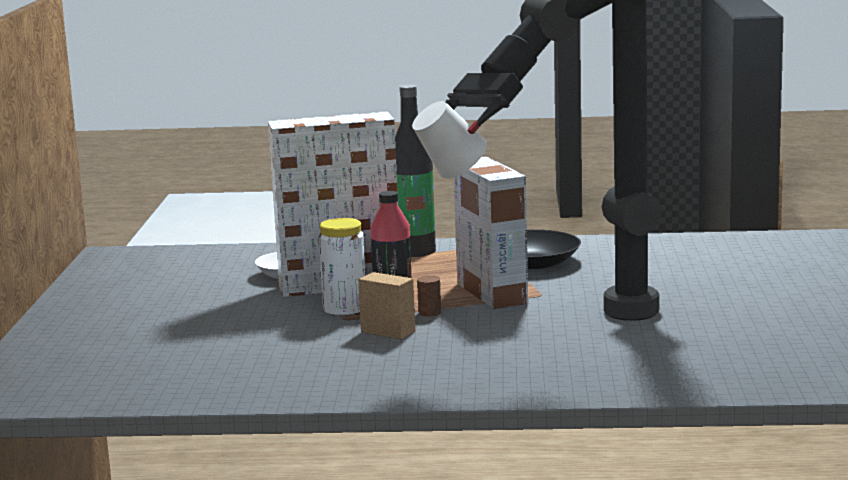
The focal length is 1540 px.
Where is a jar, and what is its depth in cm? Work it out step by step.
Pixel: (341, 265)
Endpoints: (340, 218), (345, 316)
Apparent size = √((345 − 340)² + (316 − 218)²) = 98 px
Physical size ≈ 15.5 cm
Depth = focal length × physical size ÷ apparent size = 1540 × 15.5 ÷ 98 = 243.6 cm
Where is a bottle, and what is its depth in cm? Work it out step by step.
Pixel: (390, 238)
Endpoints: (371, 235), (409, 233)
Apparent size = √((409 − 371)² + (235 − 233)²) = 38 px
Physical size ≈ 6.1 cm
Depth = focal length × physical size ÷ apparent size = 1540 × 6.1 ÷ 38 = 247.2 cm
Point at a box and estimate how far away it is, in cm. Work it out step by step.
Pixel: (492, 234)
Endpoints: (489, 158), (493, 308)
Apparent size = √((493 − 489)² + (308 − 158)²) = 150 px
Physical size ≈ 24.7 cm
Depth = focal length × physical size ÷ apparent size = 1540 × 24.7 ÷ 150 = 253.6 cm
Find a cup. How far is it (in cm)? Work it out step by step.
Pixel: (448, 140)
Endpoints: (419, 114), (471, 166)
Apparent size = √((471 − 419)² + (166 − 114)²) = 74 px
Physical size ≈ 10.5 cm
Depth = focal length × physical size ÷ apparent size = 1540 × 10.5 ÷ 74 = 218.5 cm
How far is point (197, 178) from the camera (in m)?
6.19
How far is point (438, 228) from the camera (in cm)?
534.6
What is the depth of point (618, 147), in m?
2.33
